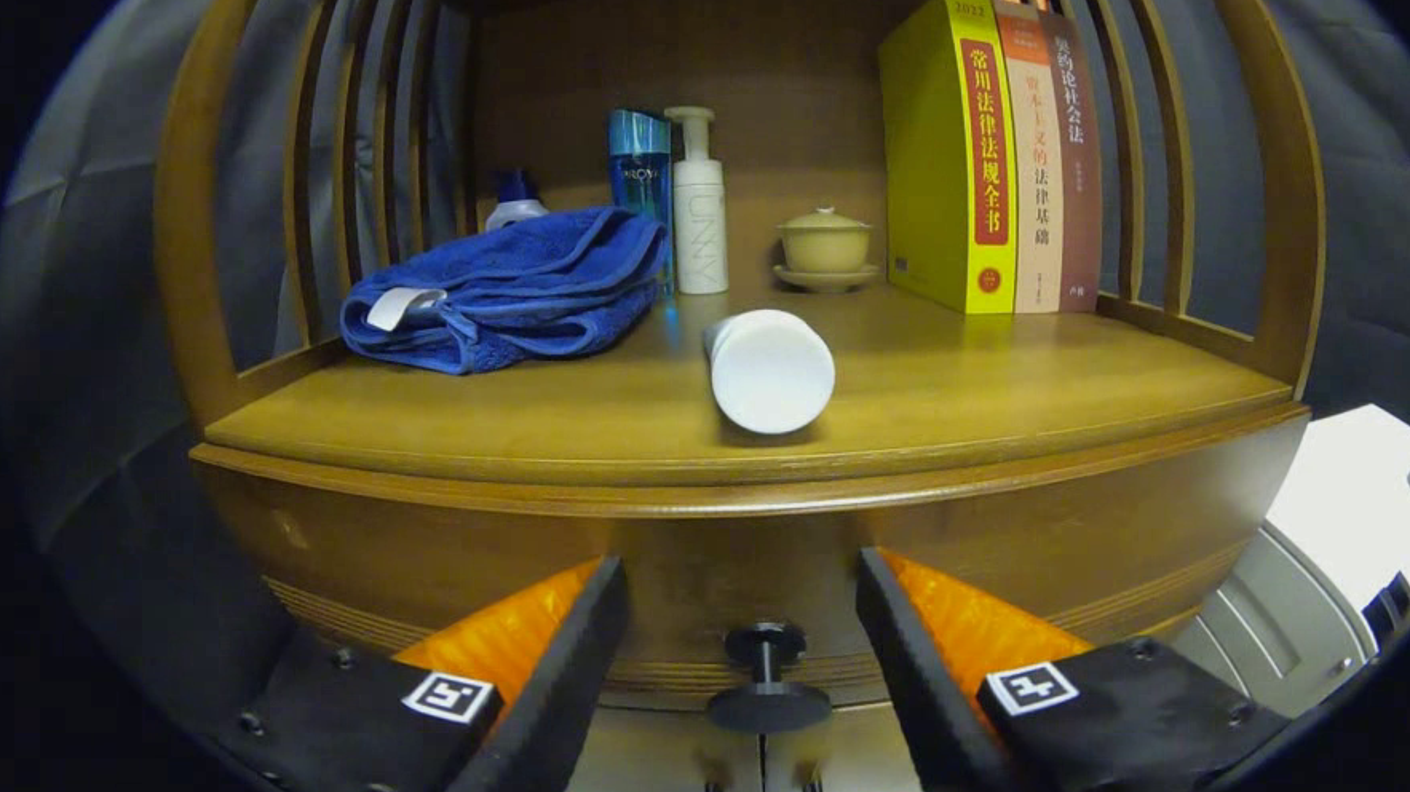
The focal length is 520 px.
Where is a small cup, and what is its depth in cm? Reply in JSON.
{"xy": [768, 355], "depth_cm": 15.2}
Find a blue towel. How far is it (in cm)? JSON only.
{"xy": [548, 283], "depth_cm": 24.8}
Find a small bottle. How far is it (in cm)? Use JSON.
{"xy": [698, 174], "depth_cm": 41.5}
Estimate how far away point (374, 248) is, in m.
0.31
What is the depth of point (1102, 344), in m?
0.25
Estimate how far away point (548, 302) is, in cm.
23.0
